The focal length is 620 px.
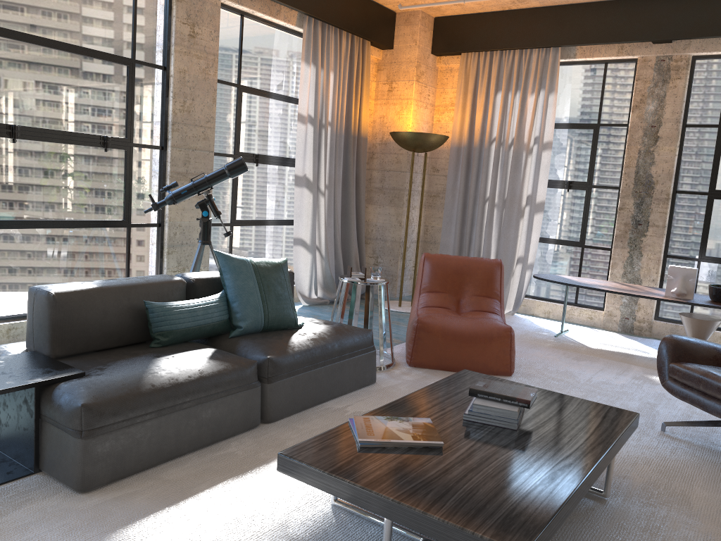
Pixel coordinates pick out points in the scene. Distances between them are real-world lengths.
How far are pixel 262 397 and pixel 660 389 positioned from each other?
2.85m

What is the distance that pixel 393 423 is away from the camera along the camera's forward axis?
2483 mm

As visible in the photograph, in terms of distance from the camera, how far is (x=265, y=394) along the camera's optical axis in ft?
10.5

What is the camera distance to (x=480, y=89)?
22.4ft

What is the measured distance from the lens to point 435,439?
2.35m

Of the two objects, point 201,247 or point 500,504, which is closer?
point 500,504

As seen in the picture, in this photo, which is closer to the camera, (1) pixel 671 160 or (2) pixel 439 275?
(2) pixel 439 275

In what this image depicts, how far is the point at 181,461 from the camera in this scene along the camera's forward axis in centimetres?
275

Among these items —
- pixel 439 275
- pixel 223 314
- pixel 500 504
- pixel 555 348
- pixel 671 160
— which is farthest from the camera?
pixel 671 160

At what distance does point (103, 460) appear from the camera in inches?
96.7

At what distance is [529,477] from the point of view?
7.03 feet

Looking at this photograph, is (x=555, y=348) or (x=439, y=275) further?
(x=555, y=348)

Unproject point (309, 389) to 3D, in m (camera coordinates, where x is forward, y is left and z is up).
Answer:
(3.47, 0.28, -0.66)

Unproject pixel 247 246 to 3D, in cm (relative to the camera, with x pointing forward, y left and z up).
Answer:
(600, 109, 23)

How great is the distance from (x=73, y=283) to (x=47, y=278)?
164 cm

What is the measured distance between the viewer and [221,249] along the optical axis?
5.73 m

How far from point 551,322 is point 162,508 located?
4942 millimetres

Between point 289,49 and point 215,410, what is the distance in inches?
167

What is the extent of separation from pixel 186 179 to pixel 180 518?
3447 mm

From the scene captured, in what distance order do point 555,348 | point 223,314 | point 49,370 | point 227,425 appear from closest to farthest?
1. point 49,370
2. point 227,425
3. point 223,314
4. point 555,348

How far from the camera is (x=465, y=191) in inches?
277

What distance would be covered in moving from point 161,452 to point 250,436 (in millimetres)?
494

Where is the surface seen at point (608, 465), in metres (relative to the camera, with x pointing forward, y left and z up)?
(2.68, -1.06, -0.83)
